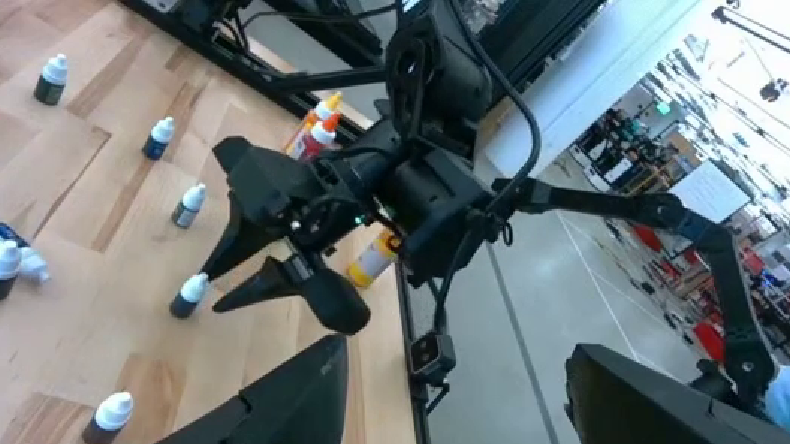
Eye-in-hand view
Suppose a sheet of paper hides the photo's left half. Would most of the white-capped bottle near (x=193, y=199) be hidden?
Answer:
Yes
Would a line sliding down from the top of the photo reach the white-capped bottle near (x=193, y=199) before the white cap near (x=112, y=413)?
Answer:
Yes
